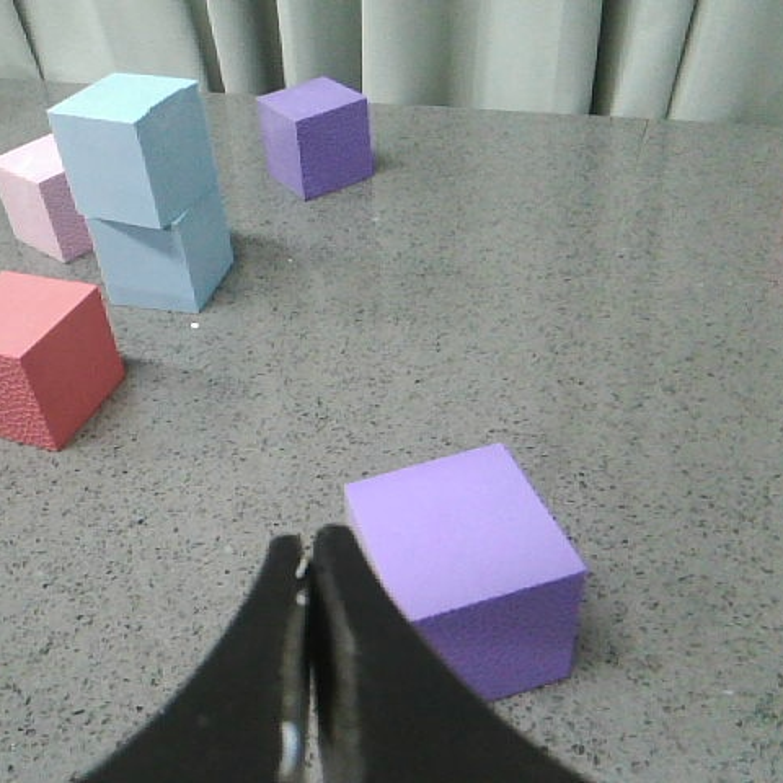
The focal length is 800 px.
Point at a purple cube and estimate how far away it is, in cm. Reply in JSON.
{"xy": [465, 560], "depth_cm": 25.4}
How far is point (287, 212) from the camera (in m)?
0.572
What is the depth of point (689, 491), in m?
0.343
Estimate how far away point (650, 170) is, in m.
0.566
